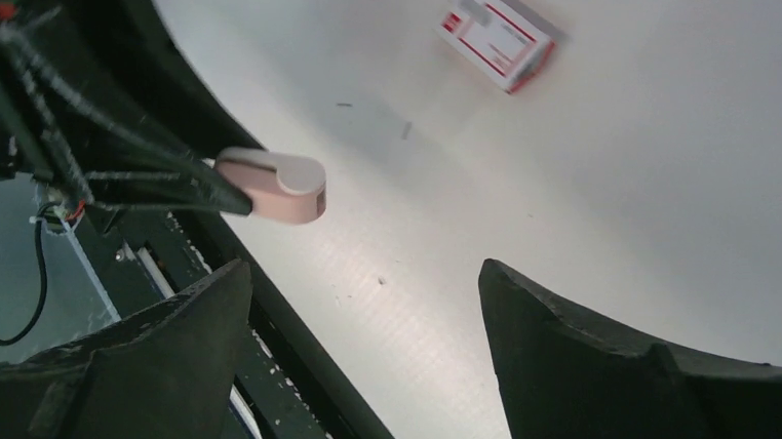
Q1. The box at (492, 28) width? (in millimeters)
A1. About 49 mm, judging by the image.

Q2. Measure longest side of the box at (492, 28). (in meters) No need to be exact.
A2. 0.07 m.

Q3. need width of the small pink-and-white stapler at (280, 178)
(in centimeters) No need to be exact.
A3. It's about 4 cm across.

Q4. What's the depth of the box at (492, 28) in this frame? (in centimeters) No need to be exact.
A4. It's about 27 cm away.

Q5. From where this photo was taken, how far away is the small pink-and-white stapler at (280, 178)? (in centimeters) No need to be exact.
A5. Around 23 cm.

